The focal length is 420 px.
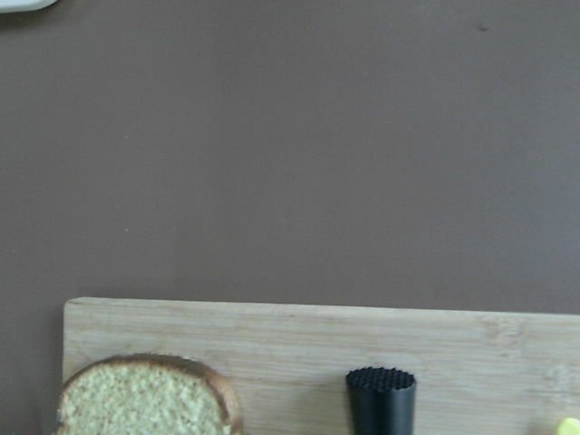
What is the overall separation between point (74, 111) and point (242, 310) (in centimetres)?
18.0

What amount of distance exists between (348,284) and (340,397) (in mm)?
59

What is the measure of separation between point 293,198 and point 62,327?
0.18m

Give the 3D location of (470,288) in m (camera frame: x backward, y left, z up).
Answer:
(-0.220, -0.094, -0.038)

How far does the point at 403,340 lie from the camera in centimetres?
21.3

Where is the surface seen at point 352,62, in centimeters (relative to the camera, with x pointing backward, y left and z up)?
(-24.4, -3.5, 9.0)

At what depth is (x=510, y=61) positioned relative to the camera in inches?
8.82

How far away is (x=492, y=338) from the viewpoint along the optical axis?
0.668ft

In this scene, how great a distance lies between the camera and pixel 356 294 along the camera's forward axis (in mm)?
234

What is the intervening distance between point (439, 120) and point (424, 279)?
8.7 centimetres

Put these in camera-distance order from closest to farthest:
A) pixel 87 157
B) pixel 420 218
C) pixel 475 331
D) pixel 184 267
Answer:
pixel 475 331
pixel 420 218
pixel 184 267
pixel 87 157

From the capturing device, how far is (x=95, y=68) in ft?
0.93

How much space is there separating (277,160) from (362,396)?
136 mm

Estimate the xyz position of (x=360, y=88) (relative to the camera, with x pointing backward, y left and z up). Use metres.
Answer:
(-0.242, -0.040, 0.074)

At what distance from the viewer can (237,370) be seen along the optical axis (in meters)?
0.23

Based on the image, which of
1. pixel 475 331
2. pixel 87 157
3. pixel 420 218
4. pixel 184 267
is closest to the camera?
pixel 475 331

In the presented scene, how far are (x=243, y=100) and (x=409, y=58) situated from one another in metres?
0.10

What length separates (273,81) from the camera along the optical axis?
0.833ft

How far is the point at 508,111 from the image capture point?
0.730ft

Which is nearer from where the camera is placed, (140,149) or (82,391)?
(82,391)

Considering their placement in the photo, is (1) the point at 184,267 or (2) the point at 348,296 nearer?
(2) the point at 348,296

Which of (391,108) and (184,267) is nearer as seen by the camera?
(391,108)

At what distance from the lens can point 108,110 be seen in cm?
27.9
